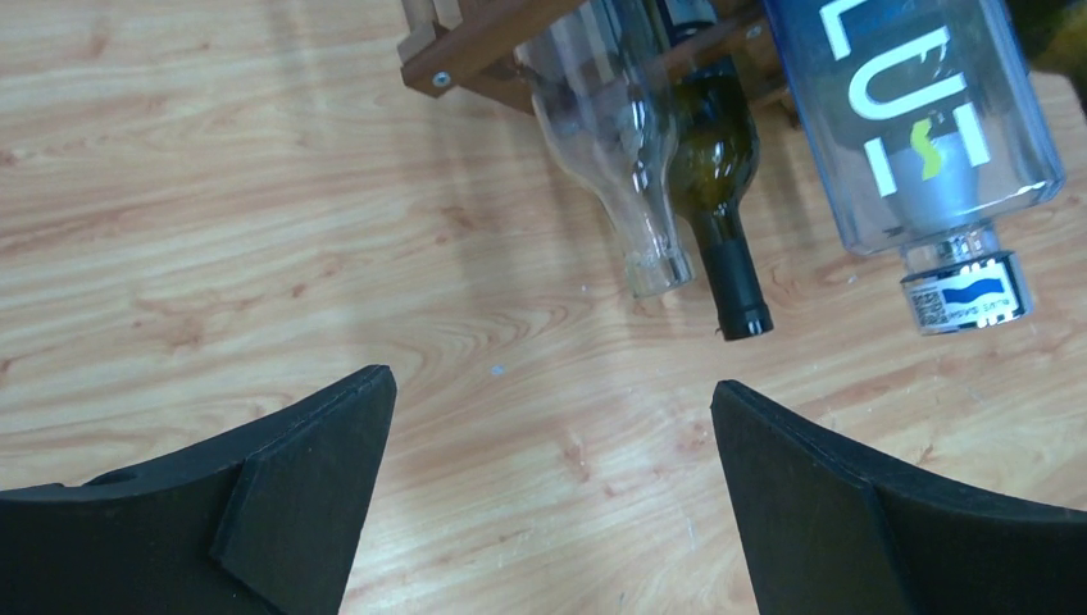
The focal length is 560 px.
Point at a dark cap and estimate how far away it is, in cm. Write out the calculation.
Position in the image: (745, 319)
Opposite edges: (724, 240), (749, 337)
Span in the image = sqrt((749 - 724)^2 + (337 - 240)^2) = 100 px
Physical span ≈ 5.7 cm
Distance from the camera = focal length * physical span / span in the image = 560 * 5.7 / 100 = 31.9 cm
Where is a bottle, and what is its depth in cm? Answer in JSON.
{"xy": [918, 108], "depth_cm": 17.0}
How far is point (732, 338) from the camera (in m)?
0.320
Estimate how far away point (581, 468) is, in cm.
37.1
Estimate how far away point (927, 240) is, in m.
0.180
